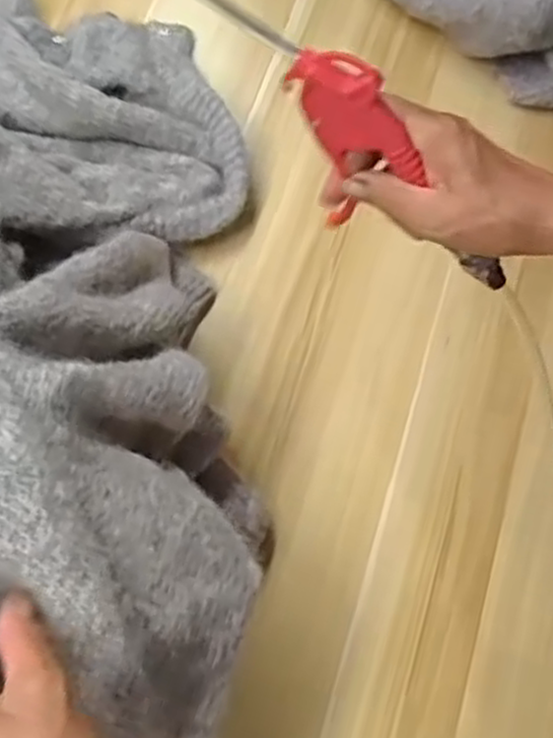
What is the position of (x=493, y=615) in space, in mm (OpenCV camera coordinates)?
(167, 186, 627)

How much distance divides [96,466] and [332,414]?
10.82 inches

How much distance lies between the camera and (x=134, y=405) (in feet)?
1.57

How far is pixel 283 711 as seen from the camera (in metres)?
0.64

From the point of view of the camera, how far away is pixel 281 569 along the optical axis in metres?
0.65

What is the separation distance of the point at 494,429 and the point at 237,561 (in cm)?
27.5

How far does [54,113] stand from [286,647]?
1.544 feet

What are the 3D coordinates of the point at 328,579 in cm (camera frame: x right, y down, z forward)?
(4.1, 16.3, 64.5)

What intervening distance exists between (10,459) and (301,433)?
0.31 m

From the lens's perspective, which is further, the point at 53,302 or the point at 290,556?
the point at 290,556

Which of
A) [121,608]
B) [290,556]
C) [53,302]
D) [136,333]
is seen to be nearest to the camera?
[121,608]

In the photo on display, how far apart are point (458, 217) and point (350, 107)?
0.262 feet

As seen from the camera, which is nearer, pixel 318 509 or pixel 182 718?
pixel 182 718

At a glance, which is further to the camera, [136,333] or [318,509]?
[318,509]

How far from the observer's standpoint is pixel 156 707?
0.42 meters

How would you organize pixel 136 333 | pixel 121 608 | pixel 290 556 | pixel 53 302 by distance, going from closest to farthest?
pixel 121 608 < pixel 53 302 < pixel 136 333 < pixel 290 556

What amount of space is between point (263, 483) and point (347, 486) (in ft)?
0.23

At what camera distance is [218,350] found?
66.9 cm

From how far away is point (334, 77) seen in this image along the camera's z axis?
1.255ft

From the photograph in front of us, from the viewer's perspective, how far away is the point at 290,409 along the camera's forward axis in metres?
0.66

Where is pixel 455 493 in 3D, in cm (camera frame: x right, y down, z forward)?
(14.6, 9.8, 65.2)

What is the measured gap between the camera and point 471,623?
630 millimetres

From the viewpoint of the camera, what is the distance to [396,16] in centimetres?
72.6
